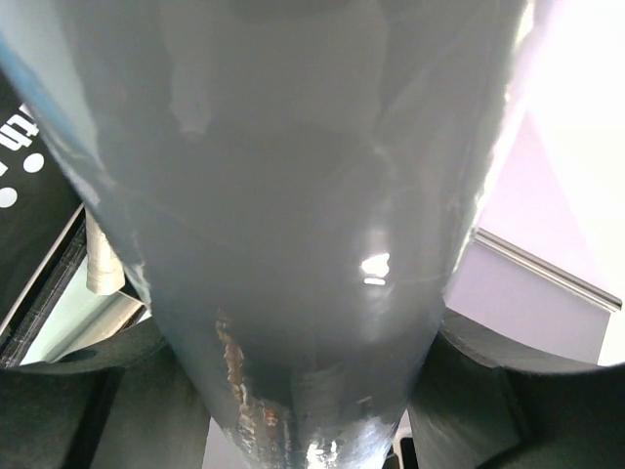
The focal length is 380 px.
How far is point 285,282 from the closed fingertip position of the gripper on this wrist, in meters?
0.09

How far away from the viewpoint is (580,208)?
2.474 ft

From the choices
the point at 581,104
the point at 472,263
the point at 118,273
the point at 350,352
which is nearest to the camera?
the point at 350,352

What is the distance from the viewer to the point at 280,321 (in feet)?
0.21

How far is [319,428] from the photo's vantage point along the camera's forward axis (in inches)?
3.54

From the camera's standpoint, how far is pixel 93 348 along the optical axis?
0.264 ft

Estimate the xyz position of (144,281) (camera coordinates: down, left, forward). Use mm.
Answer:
(8, 32, 70)

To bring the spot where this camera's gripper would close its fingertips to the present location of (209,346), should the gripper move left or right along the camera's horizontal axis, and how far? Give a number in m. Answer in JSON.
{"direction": "left", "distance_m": 0.019}

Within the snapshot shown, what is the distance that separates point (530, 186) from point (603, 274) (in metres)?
0.35

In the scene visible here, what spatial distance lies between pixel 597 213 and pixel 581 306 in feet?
1.06

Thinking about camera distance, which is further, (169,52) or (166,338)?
(166,338)

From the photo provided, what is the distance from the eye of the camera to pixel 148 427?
0.07m

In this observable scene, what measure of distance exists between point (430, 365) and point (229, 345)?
0.06m

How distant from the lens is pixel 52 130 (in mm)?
53

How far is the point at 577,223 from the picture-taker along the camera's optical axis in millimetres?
794

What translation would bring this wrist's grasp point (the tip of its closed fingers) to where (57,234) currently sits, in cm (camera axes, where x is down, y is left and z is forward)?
(-2.0, 18.1, 11.8)

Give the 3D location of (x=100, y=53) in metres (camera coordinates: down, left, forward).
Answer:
(-0.021, 0.024, 0.043)

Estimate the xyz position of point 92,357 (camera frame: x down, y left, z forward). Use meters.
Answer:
(0.023, 0.043, 0.073)

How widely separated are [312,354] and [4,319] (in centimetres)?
27.9

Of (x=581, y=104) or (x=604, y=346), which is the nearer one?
(x=581, y=104)

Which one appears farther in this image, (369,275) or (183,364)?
(183,364)

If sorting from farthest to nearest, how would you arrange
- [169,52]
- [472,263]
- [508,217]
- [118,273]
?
[472,263] → [508,217] → [118,273] → [169,52]

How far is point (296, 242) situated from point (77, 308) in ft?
1.38

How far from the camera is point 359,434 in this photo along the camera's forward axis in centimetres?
9.8

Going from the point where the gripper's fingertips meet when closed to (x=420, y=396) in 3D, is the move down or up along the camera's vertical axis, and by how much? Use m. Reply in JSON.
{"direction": "down", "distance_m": 0.027}

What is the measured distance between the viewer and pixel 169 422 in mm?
86

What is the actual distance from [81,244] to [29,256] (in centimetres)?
5.0
